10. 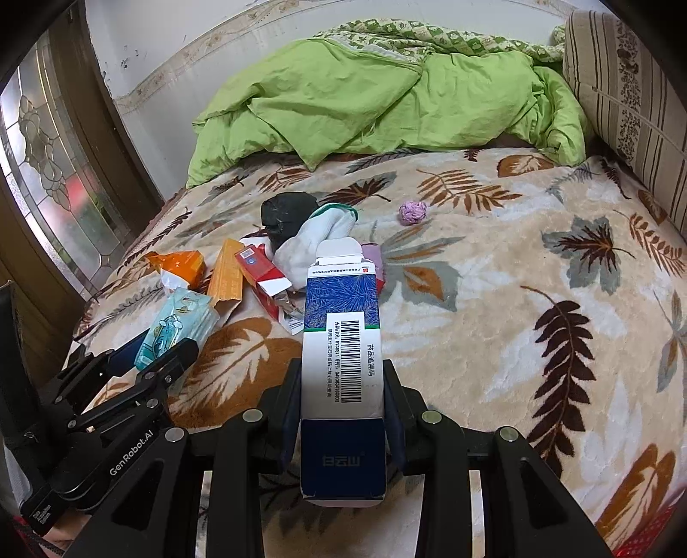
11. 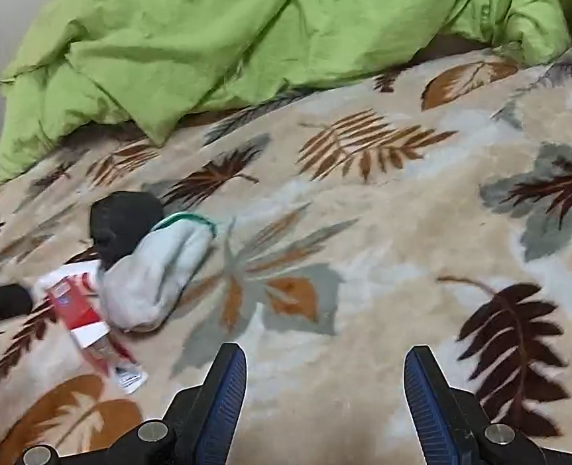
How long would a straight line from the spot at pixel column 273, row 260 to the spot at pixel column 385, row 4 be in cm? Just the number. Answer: 41.9
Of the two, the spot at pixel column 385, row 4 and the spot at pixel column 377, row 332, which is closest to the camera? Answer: spot at pixel column 377, row 332
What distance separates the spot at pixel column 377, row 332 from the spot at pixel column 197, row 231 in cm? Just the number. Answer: 15.8
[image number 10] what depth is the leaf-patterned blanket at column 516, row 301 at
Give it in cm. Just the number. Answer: 19.2
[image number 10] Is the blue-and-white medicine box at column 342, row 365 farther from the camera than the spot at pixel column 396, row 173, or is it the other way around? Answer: spot at pixel column 396, row 173
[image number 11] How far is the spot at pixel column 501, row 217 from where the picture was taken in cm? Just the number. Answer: 26.0
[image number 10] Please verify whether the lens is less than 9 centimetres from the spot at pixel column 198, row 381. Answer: No.
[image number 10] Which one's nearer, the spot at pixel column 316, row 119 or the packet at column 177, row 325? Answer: packet at column 177, row 325
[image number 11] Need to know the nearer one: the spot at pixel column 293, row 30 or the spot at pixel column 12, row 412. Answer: spot at pixel column 12, row 412
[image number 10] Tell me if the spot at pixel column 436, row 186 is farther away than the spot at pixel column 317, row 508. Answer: Yes.
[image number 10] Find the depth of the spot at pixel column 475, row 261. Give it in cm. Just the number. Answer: 23.6
